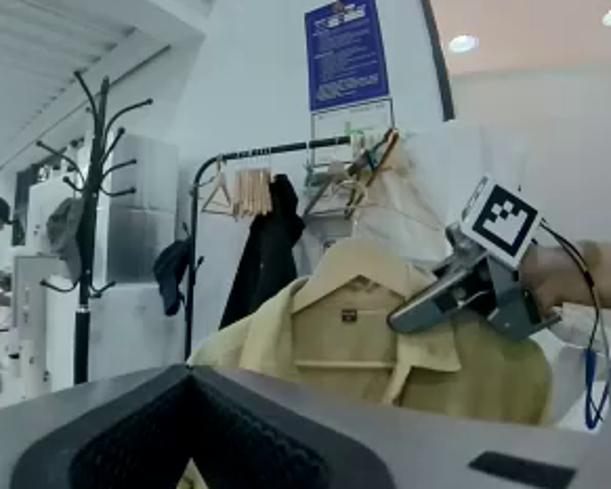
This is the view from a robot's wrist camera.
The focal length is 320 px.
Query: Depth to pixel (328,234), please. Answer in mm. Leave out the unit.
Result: 1132
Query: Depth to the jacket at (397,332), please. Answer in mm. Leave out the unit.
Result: 387
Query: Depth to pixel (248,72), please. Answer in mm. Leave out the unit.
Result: 1325
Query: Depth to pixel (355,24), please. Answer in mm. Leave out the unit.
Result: 1085
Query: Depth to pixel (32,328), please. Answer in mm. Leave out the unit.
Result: 1122
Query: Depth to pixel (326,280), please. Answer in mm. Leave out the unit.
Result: 407
